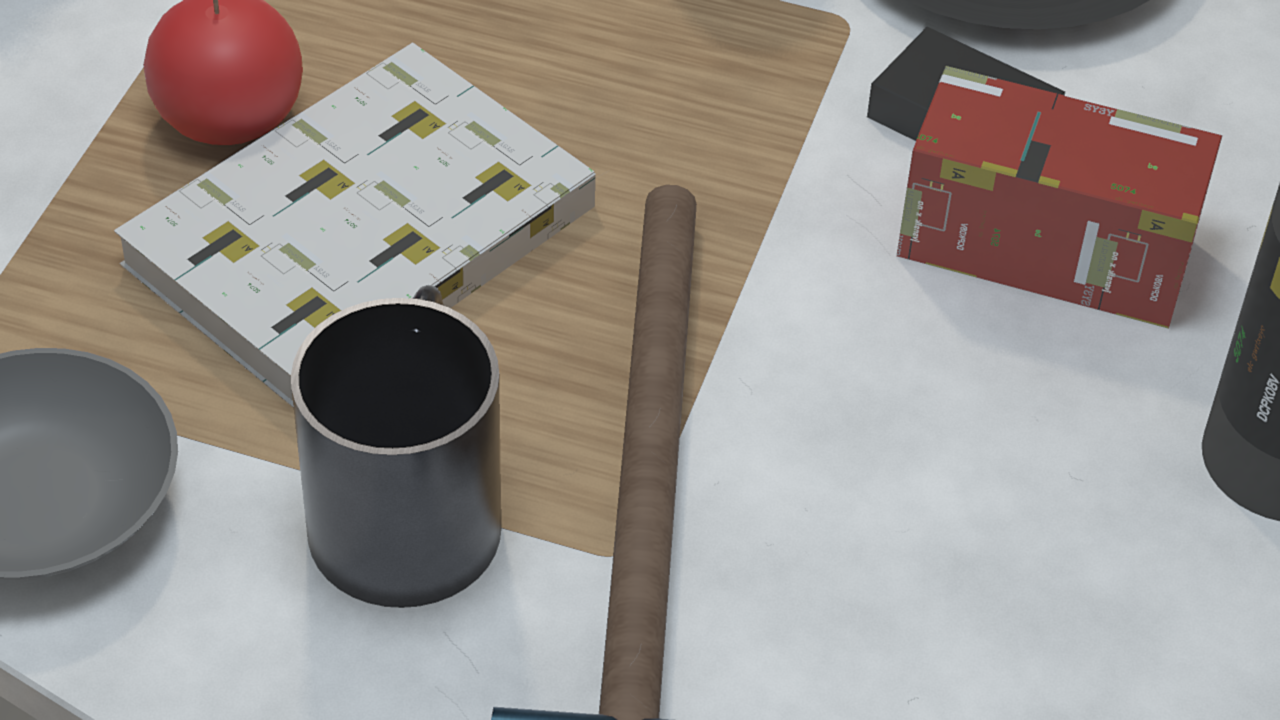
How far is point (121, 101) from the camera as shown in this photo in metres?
1.315

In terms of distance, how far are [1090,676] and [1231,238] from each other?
0.280m

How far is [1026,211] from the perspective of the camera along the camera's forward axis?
1.209 m

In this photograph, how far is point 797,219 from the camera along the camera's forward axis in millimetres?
1275

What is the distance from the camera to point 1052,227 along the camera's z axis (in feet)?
3.974

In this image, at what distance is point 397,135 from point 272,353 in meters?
0.152

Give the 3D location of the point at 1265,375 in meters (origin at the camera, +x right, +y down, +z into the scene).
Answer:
(0.267, 0.007, 1.106)

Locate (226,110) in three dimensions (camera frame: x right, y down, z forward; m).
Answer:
(-0.199, -0.120, 1.252)

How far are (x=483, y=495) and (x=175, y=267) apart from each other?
21.7cm

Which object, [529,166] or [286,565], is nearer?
[286,565]

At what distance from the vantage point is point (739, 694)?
1089 millimetres

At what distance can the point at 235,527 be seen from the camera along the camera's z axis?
113.8cm

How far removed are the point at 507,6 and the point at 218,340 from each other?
27.3 cm

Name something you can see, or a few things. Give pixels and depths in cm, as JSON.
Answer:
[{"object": "mug", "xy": [399, 497], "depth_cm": 105.5}, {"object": "box", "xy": [1056, 195], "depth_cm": 119.6}]

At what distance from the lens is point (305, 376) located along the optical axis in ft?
3.535

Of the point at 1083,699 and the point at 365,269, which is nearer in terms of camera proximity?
the point at 1083,699

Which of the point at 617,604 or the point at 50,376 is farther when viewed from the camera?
the point at 50,376

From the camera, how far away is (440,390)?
44.32 inches
